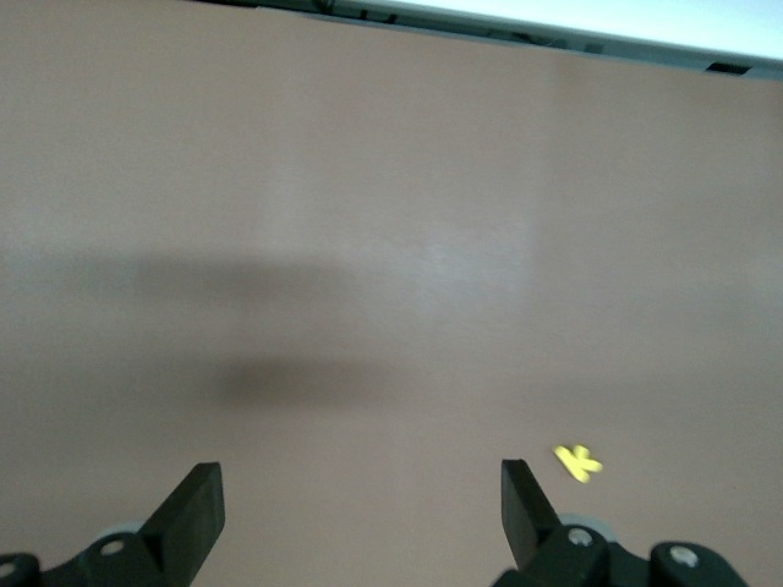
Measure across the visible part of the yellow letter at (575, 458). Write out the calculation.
Real size ≈ 3.3 cm
Edge pixels: (563, 445), (590, 474)
Apparent size = √((590 - 563)² + (474 - 445)²) = 40 px
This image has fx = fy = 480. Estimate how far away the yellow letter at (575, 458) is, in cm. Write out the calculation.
Depth = focal length · real size / apparent size = 480 · 3.3 / 40 = 39.6 cm
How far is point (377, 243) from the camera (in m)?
0.353
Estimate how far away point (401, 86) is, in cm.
35.0
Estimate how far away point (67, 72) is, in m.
0.325
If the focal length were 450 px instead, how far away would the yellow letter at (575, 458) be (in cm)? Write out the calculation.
Depth = focal length · real size / apparent size = 450 · 3.3 / 40 = 37.1 cm
